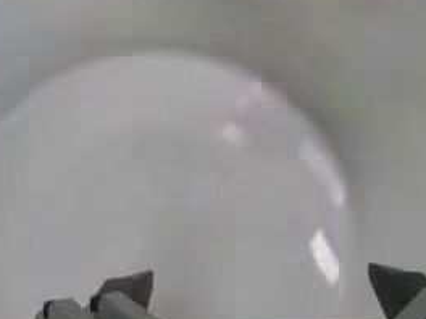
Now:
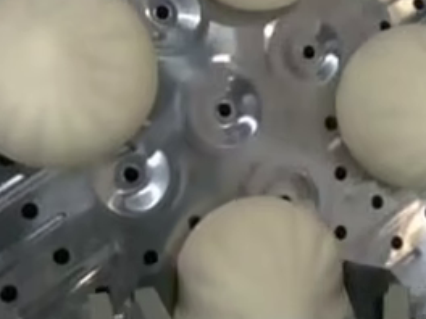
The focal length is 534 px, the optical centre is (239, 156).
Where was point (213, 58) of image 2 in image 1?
out of view
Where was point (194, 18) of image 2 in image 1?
out of view
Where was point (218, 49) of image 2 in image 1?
out of view
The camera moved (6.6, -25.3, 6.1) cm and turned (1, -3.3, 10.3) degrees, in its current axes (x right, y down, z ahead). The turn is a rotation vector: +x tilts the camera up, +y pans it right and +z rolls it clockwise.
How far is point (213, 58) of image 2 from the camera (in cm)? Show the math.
In image 1: out of view, so can't triangulate
Depth by eye ≈ 24.2 cm
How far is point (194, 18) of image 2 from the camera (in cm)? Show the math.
In image 1: out of view, so can't triangulate
Depth by eye ≈ 24.0 cm
